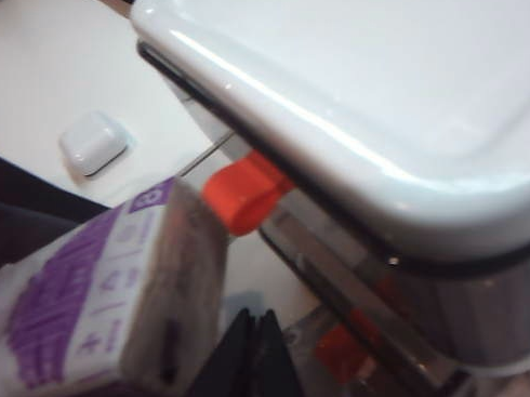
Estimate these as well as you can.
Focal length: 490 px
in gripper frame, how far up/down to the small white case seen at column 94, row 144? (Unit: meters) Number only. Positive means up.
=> -0.112
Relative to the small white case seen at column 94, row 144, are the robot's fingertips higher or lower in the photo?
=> lower
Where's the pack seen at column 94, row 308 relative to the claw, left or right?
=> left
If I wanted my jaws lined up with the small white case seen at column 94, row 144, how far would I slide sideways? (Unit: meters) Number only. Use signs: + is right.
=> -0.151
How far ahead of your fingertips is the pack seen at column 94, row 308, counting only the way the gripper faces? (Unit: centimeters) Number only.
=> 0.7
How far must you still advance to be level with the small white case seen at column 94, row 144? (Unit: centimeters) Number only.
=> 24.3
